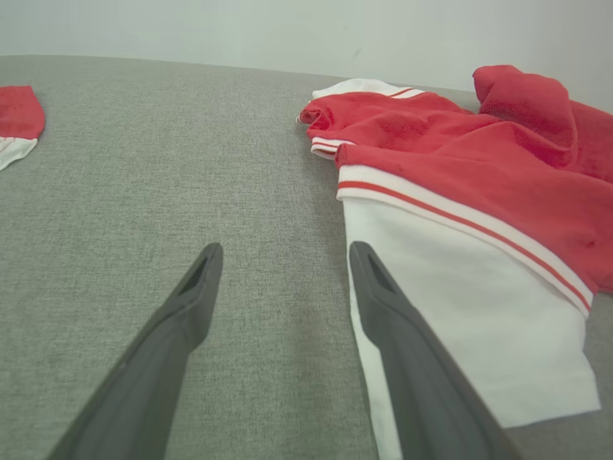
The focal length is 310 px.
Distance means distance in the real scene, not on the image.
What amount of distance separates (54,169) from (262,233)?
138 millimetres

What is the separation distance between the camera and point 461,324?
0.15 m

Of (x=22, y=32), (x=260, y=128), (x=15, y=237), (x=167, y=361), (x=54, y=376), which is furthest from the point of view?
(x=22, y=32)

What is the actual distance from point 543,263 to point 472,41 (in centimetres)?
59.3

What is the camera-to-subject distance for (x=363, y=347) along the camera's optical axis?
0.14 meters

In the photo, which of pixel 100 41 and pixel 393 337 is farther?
pixel 100 41

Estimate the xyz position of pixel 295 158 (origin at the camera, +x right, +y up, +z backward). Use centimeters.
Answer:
(-0.8, 5.2, -22.7)

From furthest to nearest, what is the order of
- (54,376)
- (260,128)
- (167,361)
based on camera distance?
(260,128)
(54,376)
(167,361)

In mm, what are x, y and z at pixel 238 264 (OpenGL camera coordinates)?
(-35, -18, -159)

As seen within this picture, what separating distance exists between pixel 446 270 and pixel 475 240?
22 mm

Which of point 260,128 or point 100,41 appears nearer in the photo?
point 260,128

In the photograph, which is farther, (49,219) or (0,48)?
(0,48)

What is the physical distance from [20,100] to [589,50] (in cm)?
94.1

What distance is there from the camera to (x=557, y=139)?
0.27m

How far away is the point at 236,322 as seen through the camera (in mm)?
138

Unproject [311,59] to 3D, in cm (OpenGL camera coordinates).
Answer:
(0.8, 30.4, -56.2)

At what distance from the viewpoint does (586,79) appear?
687 mm

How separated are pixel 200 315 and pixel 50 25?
62.0cm

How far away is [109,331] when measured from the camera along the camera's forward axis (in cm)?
12.5

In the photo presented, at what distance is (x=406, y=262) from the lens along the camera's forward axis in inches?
6.06

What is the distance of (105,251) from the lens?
0.488 feet

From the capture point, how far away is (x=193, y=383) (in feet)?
0.39

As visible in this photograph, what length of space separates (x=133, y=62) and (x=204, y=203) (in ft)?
0.89
